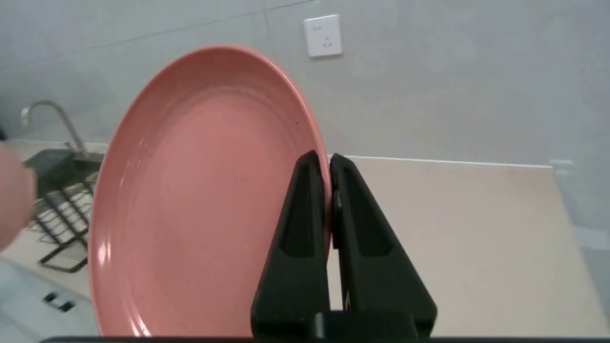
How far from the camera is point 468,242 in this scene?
0.49 metres

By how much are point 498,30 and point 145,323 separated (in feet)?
2.20

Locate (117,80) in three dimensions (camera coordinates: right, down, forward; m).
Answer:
(-0.686, -0.341, 1.157)

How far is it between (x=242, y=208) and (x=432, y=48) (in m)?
0.61

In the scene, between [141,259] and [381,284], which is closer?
[381,284]

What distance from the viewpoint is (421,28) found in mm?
606

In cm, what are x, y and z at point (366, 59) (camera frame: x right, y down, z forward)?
(14.2, -24.8, 68.7)

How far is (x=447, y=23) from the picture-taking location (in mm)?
581

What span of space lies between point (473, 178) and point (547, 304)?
0.30 m

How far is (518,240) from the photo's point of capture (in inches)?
18.58

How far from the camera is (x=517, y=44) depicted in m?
0.55

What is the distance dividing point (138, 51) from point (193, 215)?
106.0 centimetres

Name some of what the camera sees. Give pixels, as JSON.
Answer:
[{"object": "tap", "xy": [70, 126]}]

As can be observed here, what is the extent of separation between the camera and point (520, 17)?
529 mm

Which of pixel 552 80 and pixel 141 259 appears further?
pixel 552 80

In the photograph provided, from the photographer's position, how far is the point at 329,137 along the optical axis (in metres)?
0.85

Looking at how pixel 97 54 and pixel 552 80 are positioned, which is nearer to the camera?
pixel 552 80

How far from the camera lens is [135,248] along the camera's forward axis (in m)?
0.18
